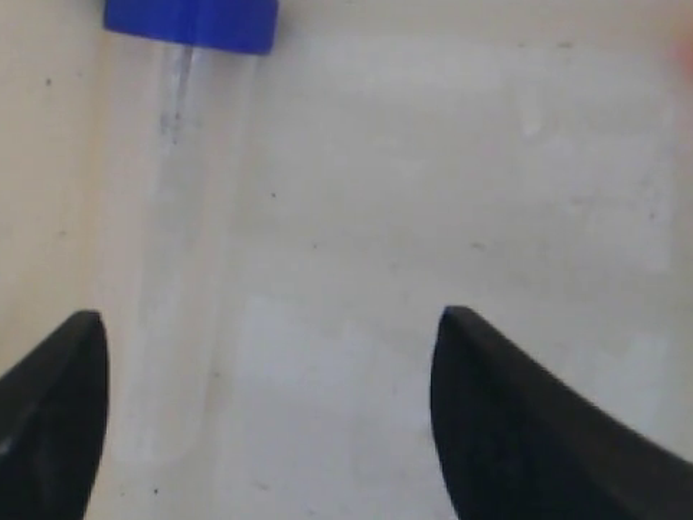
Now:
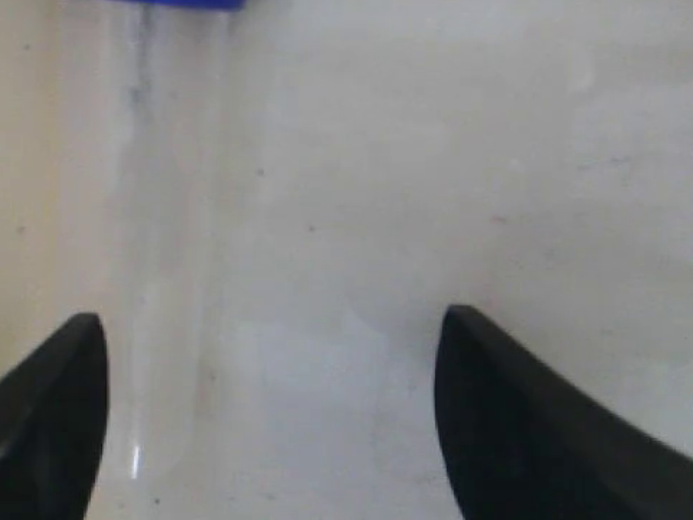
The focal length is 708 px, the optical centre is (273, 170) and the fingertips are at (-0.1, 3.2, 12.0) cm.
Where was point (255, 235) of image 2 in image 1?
[263, 248]
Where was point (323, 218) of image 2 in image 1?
[322, 235]
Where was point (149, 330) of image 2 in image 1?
[166, 328]
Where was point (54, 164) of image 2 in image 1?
[95, 178]
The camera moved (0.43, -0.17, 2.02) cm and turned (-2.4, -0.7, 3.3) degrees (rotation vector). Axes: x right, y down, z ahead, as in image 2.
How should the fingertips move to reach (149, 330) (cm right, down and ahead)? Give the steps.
Match in image 1: (166, 328)
Lens distortion: small
Corrected for the turn = (166, 328) rotated by (2.4, 0.7, -3.3) degrees = (184, 302)
Shift in x = 184 − 149 = 35 px
Pixels from centre = 184 − 273 = -89 px
Depth = (focal length × move right − pixels from centre × move ahead) ÷ shift = (708 × 0.43 − (-89) × 2.02) ÷ 35 = (304.44 − (-179.78)) ÷ 35 = 484.22 ÷ 35 = 13.8 cm
Right of the camera = (x − centre x) × depth ÷ focal length = (149 − 273) × 13.8 ÷ 708 = -2.4 cm
Down from the camera = (y − centre y) × depth ÷ focal length = (330 − 170) × 13.8 ÷ 708 = 3.1 cm
Offset = (right, down, depth) − fingertips = (-2.4, 3.1, 13.8) − (-0.1, 3.2, 12.0) = (-2.3, -0.1, 1.8) cm
Would the fingertips close on that exact spot? no
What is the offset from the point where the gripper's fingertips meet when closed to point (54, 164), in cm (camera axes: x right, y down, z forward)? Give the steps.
Match in image 1: (95, 178)
Lens distortion: small
Corrected for the turn = (95, 178) rotated by (2.4, 0.7, -3.3) degrees = (104, 158)
Shift in x = 104 − 54 = 50 px
Pixels from centre = 104 − 273 = -169 px
Depth = (focal length × move right − pixels from centre × move ahead) ÷ shift = (708 × 0.43 − (-169) × 2.02) ÷ 50 = (304.44 − (-341.38)) ÷ 50 = 645.82 ÷ 50 = 12.9 cm
Right of the camera = (x − centre x) × depth ÷ focal length = (54 − 273) × 12.9 ÷ 708 = -4.0 cm
Down from the camera = (y − centre y) × depth ÷ focal length = (164 − 170) × 12.9 ÷ 708 = -0.1 cm
Offset = (right, down, depth) − fingertips = (-4.0, -0.1, 12.9) − (-0.1, 3.2, 12.0) = (-3.9, -3.3, 0.9) cm
Would the fingertips close on that exact spot? no
